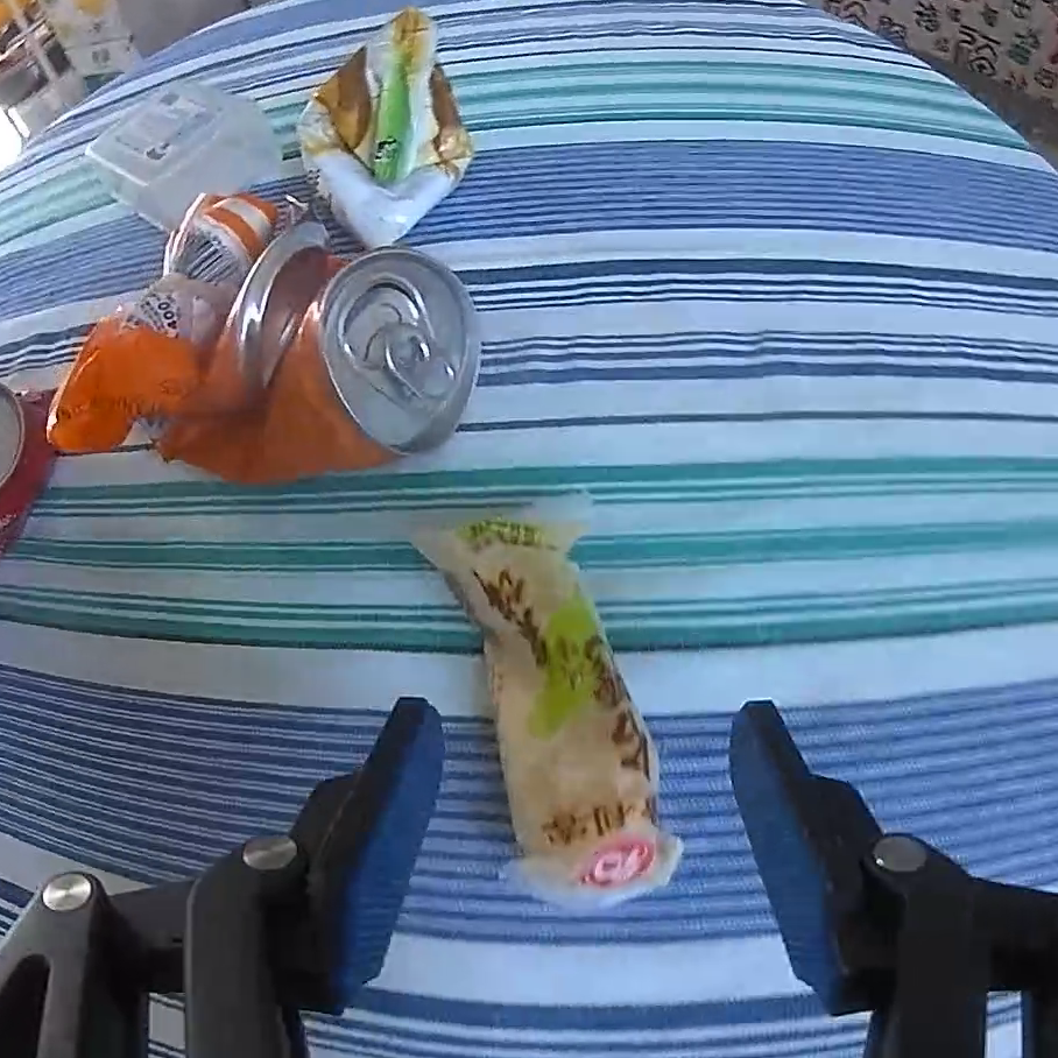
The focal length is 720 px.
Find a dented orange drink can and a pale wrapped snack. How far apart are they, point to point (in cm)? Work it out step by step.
Dented orange drink can: at (352, 372), depth ≈ 16.1 cm
Pale wrapped snack: at (568, 686), depth ≈ 14.6 cm
Difference across the image ≈ 8.6 cm
Depth difference = 16.1 - 14.6 = 1.5 cm
Total distance = √(difference across the image² + depth difference²) = √(8.6² + 1.5²) = 8.7 cm
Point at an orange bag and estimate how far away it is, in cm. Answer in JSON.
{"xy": [131, 395], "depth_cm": 15.5}
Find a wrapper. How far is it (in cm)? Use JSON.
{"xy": [387, 127], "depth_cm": 20.1}
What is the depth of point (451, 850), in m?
0.146
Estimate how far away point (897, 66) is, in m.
0.261
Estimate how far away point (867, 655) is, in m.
0.159
